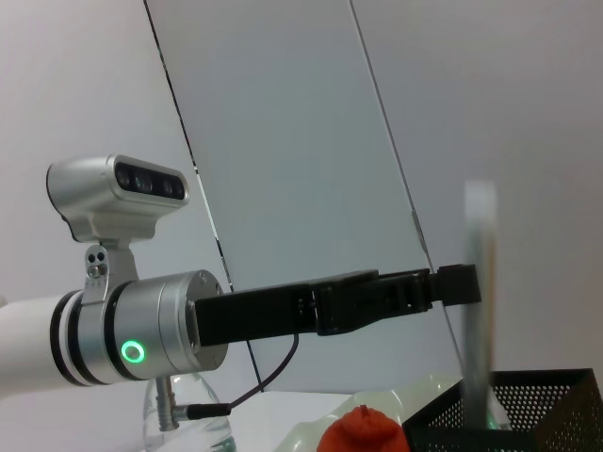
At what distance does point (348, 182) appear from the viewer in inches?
26.86

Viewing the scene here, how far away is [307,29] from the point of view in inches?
26.77

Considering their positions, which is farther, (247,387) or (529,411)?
(247,387)

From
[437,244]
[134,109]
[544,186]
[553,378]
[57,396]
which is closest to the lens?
[553,378]

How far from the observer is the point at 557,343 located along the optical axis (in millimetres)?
535

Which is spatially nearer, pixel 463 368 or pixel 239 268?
pixel 463 368

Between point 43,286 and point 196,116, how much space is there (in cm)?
33.3

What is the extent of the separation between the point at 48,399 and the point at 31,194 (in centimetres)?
27.4

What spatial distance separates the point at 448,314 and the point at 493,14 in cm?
30.4

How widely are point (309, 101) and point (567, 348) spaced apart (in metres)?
0.396

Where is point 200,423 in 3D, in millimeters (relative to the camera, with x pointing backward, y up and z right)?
(-396, -135, -74)

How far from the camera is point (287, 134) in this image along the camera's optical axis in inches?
29.27

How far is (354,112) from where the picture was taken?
65.1 cm

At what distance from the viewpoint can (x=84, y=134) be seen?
83.4 centimetres

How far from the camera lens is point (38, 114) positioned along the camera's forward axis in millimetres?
803

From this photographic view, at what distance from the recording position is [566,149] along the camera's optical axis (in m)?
0.491

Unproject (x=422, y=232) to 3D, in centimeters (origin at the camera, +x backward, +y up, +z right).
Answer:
(-61.8, -0.5, 12.4)

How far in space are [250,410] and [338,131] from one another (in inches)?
16.70

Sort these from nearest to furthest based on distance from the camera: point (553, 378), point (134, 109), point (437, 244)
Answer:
point (553, 378)
point (437, 244)
point (134, 109)

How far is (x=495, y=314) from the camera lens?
22.65 inches

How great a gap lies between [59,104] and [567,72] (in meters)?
0.667

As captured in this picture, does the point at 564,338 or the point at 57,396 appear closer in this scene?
the point at 564,338

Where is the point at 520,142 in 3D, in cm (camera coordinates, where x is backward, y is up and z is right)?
(-51.8, 7.6, 19.2)
